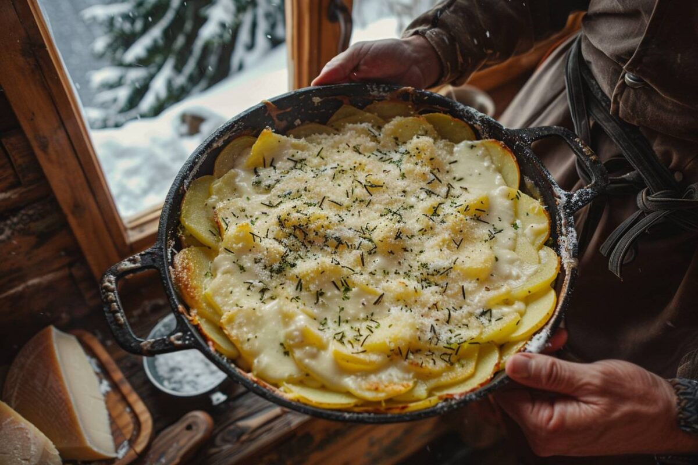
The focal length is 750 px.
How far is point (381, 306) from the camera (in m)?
0.58
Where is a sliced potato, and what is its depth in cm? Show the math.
Location: (321, 397)
Endpoints: (281, 387), (359, 402)
Span in the image = sqrt((359 - 281)^2 + (402 - 387)^2) = 79 px
Actual span: about 5.6 cm
Depth = focal length * actual span / span in the image = 750 * 5.6 / 79 = 53.2 cm
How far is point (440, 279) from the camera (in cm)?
59.9
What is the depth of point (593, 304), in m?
0.70
